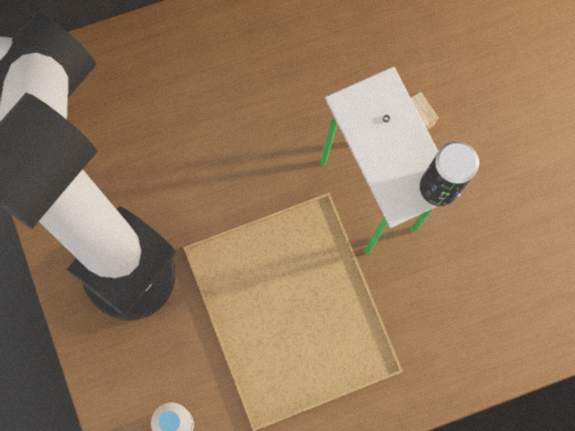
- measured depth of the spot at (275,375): 5.6 feet
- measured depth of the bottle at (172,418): 5.1 feet
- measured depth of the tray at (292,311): 5.7 feet
